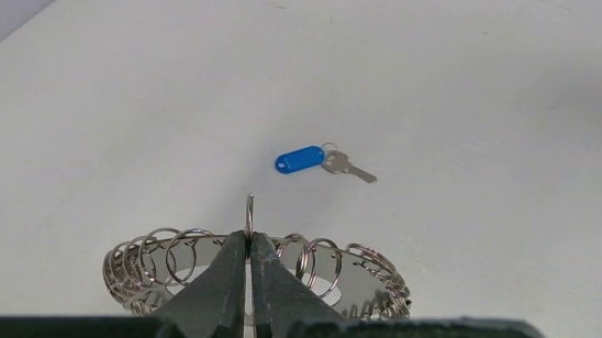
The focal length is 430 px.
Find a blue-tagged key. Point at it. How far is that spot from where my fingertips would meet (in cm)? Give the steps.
Where the fingertips would meet: at (247, 241), depth ≈ 14.9 cm
Blue-tagged key: at (310, 157), depth ≈ 41.3 cm
Forward = object depth − fingertip depth = 41.3 − 14.9 = 26.4 cm
Right of the fingertips ≈ 5.7 cm
Down from the fingertips ≈ -5.0 cm
Total distance = √(forward² + right² + down²) = √(26.4² + 5.7² + (-5.0)²) = 27.5 cm
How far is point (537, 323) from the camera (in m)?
0.321
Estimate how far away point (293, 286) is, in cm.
9.5
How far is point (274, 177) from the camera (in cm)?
40.9
